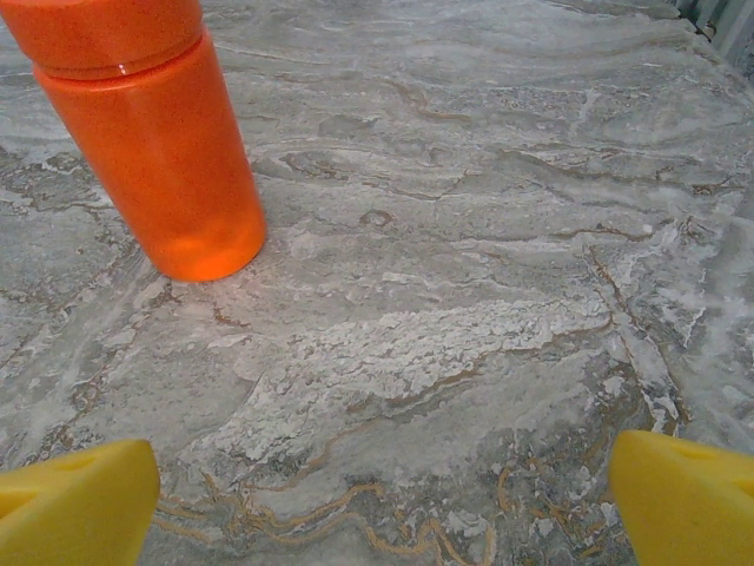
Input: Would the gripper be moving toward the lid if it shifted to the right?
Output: Nope.
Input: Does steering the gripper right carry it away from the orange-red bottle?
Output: Yep.
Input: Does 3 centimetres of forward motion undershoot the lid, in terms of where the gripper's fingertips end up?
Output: Yep.
